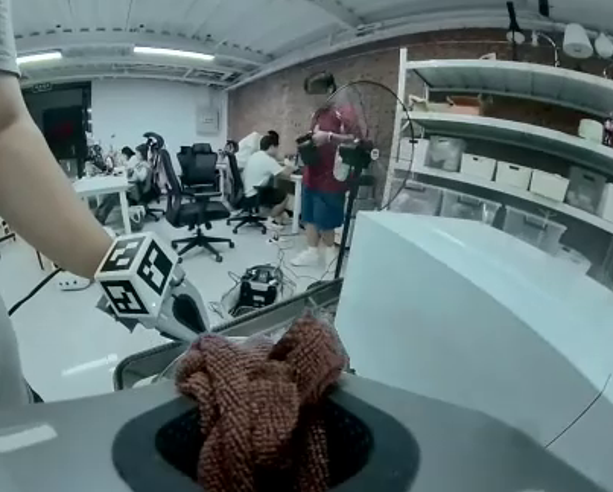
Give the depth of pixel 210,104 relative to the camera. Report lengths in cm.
approximately 453.5 cm

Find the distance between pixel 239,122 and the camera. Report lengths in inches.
approximately 180.4 in

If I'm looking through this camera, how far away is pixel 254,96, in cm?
approximately 409.1 cm

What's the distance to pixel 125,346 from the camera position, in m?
approximately 1.044 m

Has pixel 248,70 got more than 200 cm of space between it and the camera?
yes

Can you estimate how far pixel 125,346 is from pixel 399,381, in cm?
approximately 148.9 cm

